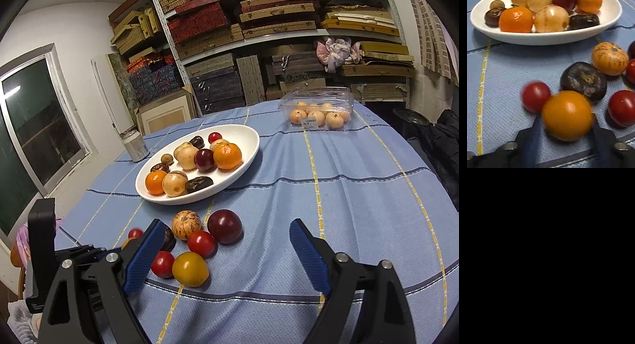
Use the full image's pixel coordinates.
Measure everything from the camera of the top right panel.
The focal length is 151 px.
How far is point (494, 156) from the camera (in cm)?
6.6
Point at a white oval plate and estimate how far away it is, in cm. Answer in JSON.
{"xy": [608, 14], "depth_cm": 23.0}
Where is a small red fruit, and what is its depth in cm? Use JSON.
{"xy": [536, 96], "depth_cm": 12.0}
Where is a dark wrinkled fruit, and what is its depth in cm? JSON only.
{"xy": [583, 80], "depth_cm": 13.3}
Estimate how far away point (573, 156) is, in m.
0.112
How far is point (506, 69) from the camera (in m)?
0.166
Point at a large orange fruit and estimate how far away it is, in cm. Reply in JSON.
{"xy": [567, 115], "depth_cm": 9.8}
